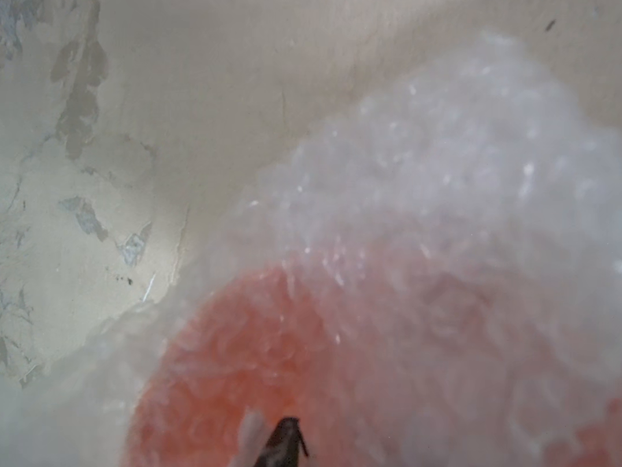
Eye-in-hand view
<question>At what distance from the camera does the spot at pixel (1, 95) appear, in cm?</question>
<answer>25.2 cm</answer>
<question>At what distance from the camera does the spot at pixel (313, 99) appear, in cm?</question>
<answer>13.6 cm</answer>
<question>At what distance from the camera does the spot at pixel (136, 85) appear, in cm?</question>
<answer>18.5 cm</answer>
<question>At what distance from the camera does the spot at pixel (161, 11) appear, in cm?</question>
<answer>17.1 cm</answer>
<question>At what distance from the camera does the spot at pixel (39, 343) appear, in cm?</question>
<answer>26.2 cm</answer>
